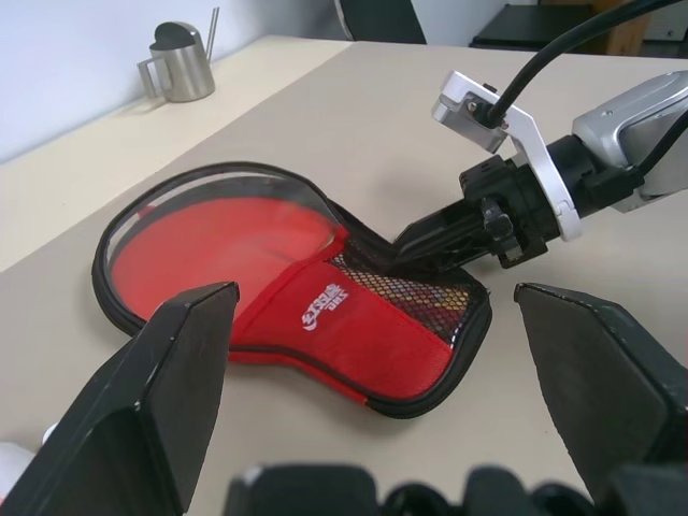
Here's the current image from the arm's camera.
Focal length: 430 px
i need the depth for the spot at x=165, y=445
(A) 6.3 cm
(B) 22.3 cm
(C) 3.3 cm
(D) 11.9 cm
(A)
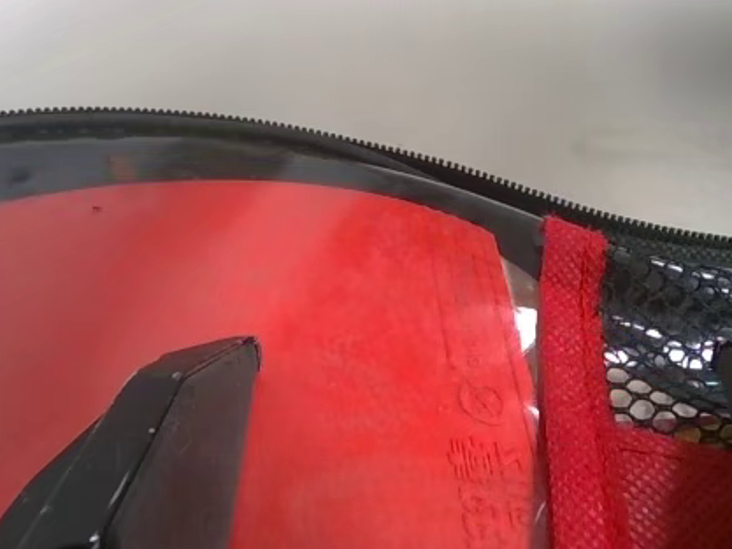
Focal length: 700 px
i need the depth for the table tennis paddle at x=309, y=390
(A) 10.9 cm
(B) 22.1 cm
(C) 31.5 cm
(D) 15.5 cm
(A)
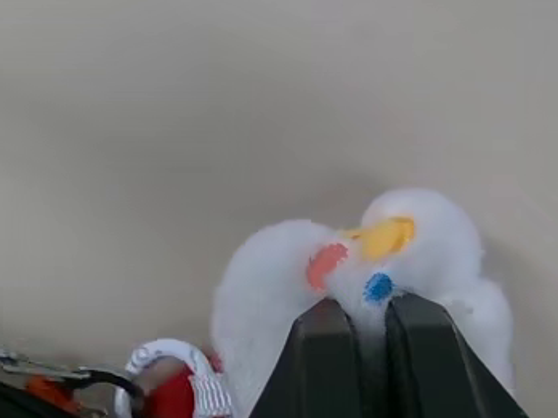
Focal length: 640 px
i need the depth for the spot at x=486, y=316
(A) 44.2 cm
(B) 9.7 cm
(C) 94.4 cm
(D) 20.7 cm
(B)
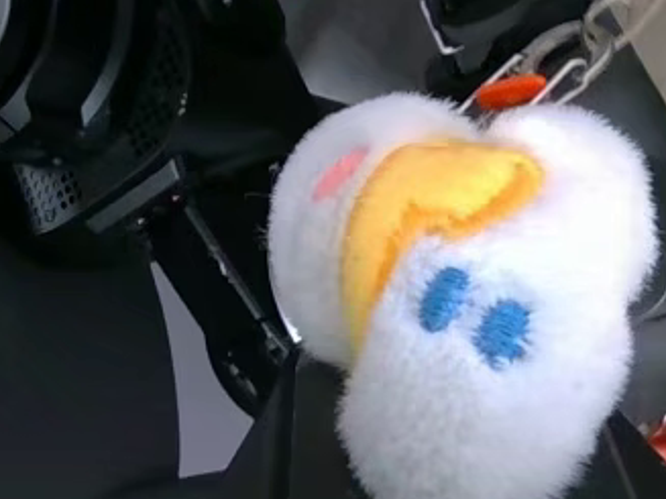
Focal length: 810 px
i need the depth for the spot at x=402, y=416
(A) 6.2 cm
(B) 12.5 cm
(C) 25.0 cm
(A)
